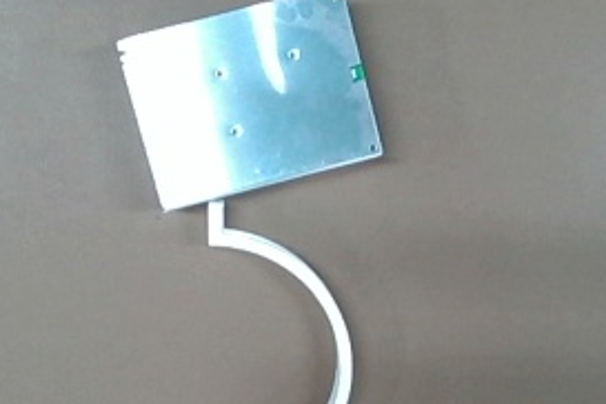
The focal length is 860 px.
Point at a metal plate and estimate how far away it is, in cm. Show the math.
Position in the image: (249, 96)
Opposite edges: (140, 126), (362, 70)
Size in pixels = sqrt((362 - 140)**2 + (126 - 70)**2) = 229 px
Real size ~ 12.9 cm
Depth = focal length * real size / size in pixels = 860 * 12.9 / 229 = 48.4 cm
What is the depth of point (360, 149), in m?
0.492
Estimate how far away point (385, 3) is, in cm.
51.9
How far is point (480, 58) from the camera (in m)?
0.527
